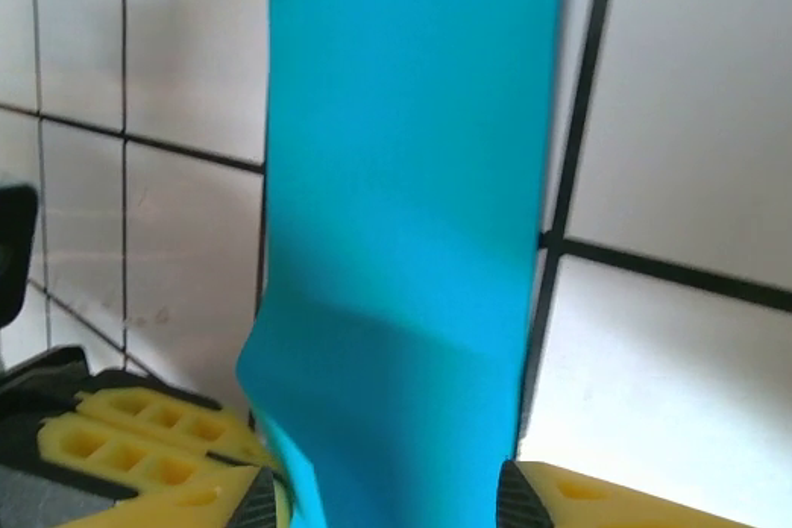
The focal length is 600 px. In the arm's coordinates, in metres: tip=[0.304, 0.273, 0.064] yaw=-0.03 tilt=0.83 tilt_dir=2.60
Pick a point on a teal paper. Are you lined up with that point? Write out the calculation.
Teal paper: at (413, 40)
Where the gripper would land if lowered vertically: (553, 410)
Error right in the image ≈ -0.035 m
Error up in the image ≈ 0.086 m
Image right, in the arm's axes = (cos(yaw), sin(yaw)) = (cos(-0.03), sin(-0.03)) = (1.000, -0.030)
Image up, in the arm's axes = (-sin(yaw), cos(yaw)) = (0.030, 1.000)
Move = error right * image right + error up * image up = -0.035 * (1.000, -0.030) + 0.086 * (0.030, 1.000) = (-0.032, 0.087) m
Goal = tip + move = (0.304, 0.273) + (-0.032, 0.087) = (0.272, 0.360) m
Distance to move = sqrt((-0.032)^2 + 0.087^2) = 0.093 m
Lined up (within 0.02 m)? 0.093 >= 0.02, so no
